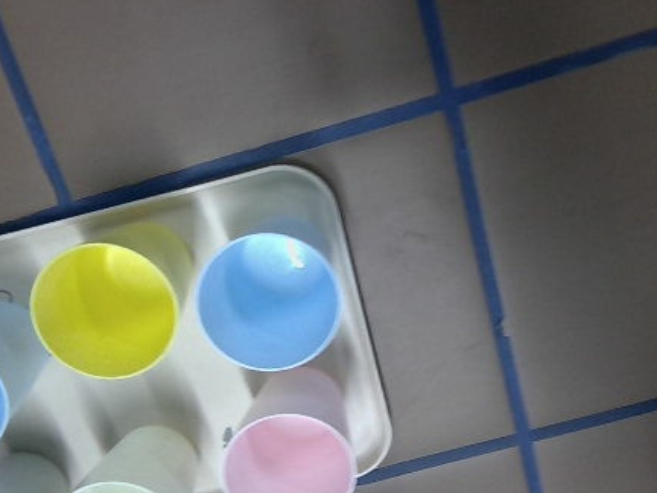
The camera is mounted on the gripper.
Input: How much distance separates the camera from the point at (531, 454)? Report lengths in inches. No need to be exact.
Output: 19 in.
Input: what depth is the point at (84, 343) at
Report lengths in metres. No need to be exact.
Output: 0.39 m.
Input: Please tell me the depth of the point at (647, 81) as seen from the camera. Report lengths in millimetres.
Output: 417 mm.
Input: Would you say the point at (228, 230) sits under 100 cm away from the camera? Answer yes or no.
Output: Yes.
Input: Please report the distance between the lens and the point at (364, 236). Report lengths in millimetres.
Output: 450 mm.
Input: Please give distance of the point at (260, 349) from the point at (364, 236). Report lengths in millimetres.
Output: 105 mm.
